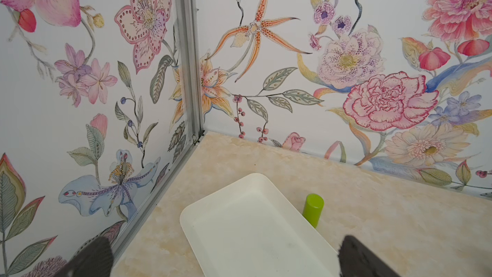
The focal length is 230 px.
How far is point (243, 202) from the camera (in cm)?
47.4
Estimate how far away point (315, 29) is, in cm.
46.9
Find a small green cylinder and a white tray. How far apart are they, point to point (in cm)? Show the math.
Small green cylinder: pixel (313, 206), depth ≈ 39.9 cm
White tray: pixel (267, 260), depth ≈ 38.1 cm
Difference in the image plane ≈ 11.3 cm
Depth difference = 39.9 - 38.1 = 1.8 cm
Distance = sqrt(difference in the image plane^2 + depth difference^2) = sqrt(11.3^2 + 1.8^2) = 11.4 cm
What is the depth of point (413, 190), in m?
0.50
